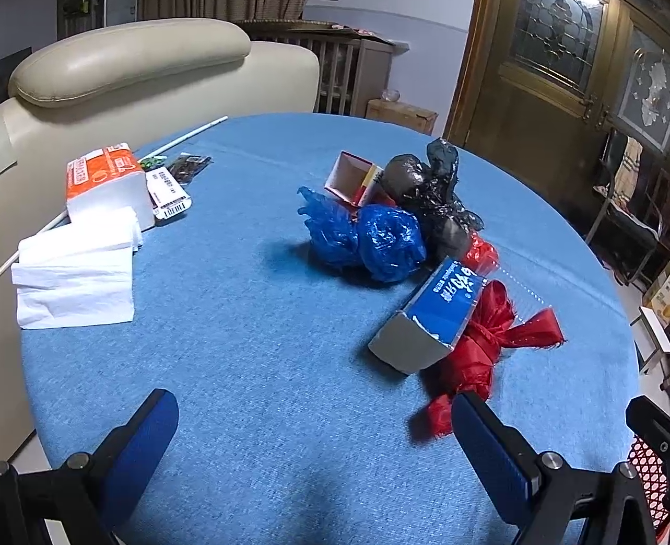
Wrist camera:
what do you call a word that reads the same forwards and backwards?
it's called a palindrome, like 'level'.
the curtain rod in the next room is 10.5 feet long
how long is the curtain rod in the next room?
10.5 feet
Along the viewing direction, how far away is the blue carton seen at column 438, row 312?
0.204 metres
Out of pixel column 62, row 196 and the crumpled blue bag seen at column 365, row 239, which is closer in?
The crumpled blue bag seen at column 365, row 239
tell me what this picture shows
it shows a round table with a blue cover in a home, with boxes and bags piled on one side, white paper or cloth on the other, and black gripper jaws in front.
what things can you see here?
there are small boxes, blue, black and red plastic bags, folded white tissue or cloth, a thin white stick, a cream leather seat, a door and a gripper.
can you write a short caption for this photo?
a robot gripper reaches over a blue-covered table scattered with small boxes and crumpled plastic bags.
